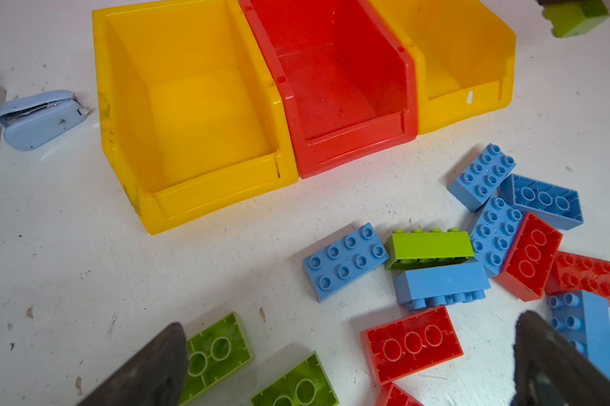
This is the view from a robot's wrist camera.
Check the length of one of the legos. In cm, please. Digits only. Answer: 6.4
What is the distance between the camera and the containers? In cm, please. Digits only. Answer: 23.0
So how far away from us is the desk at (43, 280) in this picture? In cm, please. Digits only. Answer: 22.1
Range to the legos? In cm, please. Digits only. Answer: 23.0
